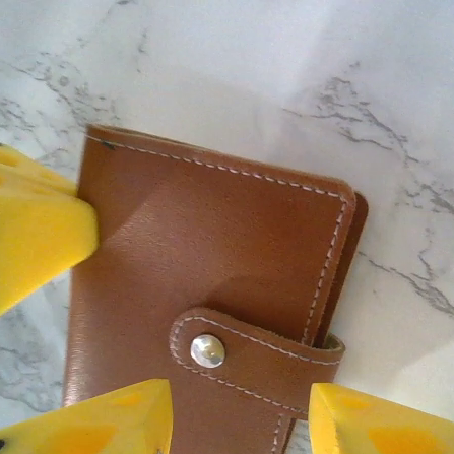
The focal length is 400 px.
**In its own camera frame, must the tool tip rise or drop to point straight at the small brown leather card holder at (225, 248)?**
Up

**How far ahead of your fingertips is the small brown leather card holder at (225, 248), counting only the way the gripper faces in mm?**
24 millimetres

**What lateral offset separates the small brown leather card holder at (225, 248) from the gripper's fingertips in mm?**
Left by 4 millimetres

